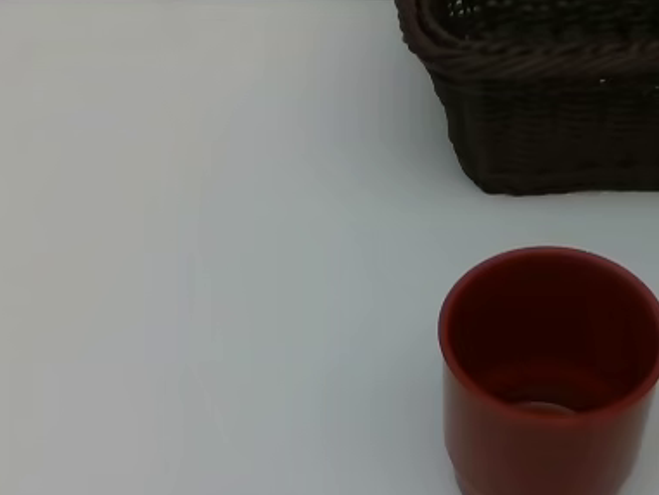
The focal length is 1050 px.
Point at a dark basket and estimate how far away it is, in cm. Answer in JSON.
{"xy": [535, 19], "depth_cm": 61.4}
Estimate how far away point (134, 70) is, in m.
0.587
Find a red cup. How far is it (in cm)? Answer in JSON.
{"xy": [550, 331], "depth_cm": 41.7}
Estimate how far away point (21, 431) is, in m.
0.430
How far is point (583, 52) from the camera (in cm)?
44.5
